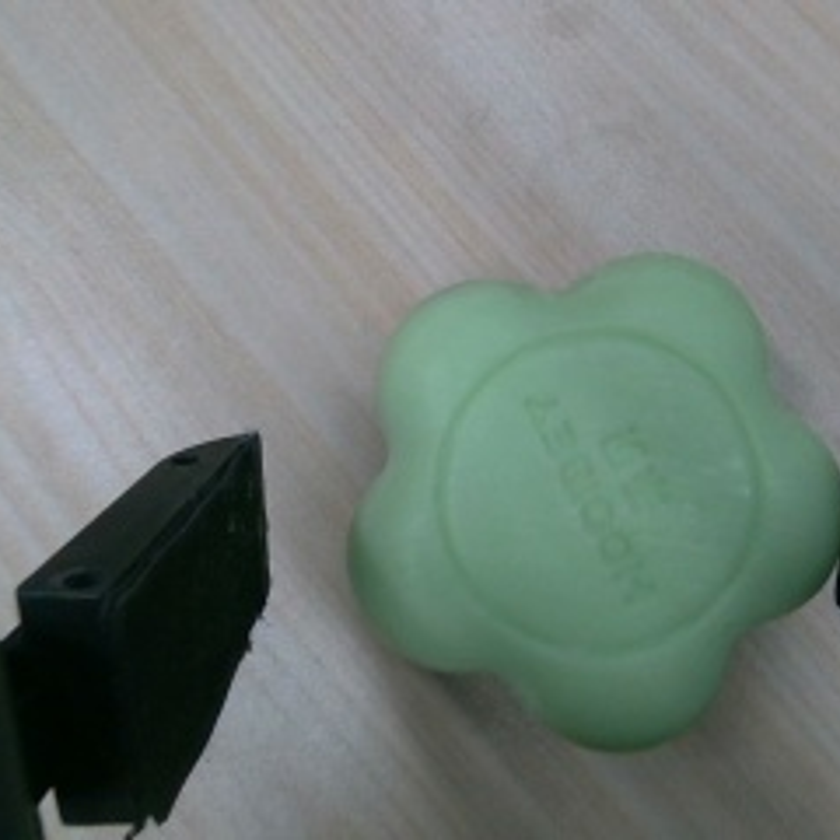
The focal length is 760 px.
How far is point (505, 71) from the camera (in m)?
0.133
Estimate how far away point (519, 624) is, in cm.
9.1
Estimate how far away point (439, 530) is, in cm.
9.2
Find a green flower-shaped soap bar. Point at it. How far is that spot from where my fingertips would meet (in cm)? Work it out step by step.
Where the fingertips would meet: at (538, 463), depth ≈ 11.2 cm
Green flower-shaped soap bar: at (600, 516), depth ≈ 9.1 cm
Forward = object depth − fingertip depth = 9.1 − 11.2 = -2.1 cm
Right of the fingertips ≈ 0.6 cm
Down from the fingertips ≈ 0.5 cm
Total distance = √(forward² + right² + down²) = √((-2.1)² + 0.6² + 0.5²) = 2.2 cm
